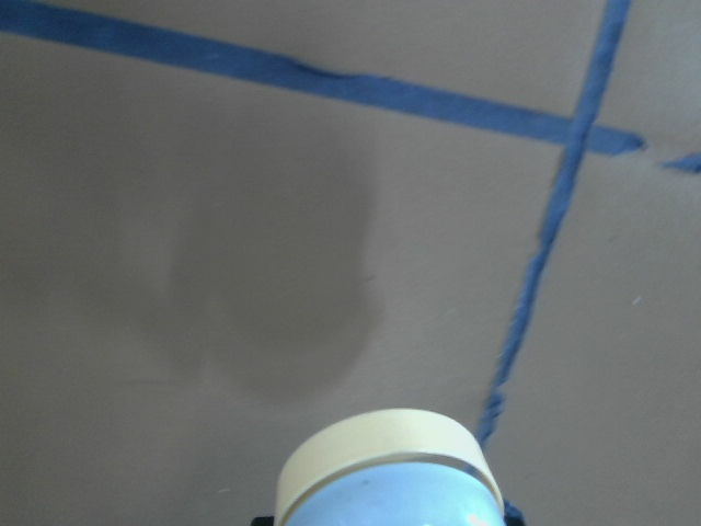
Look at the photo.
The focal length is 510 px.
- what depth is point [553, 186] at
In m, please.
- 0.196 m.
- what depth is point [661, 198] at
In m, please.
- 0.207 m.
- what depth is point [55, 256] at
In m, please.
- 0.167 m.
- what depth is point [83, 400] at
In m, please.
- 0.184 m.
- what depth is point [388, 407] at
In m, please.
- 0.210 m.
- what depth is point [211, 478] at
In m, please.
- 0.203 m.
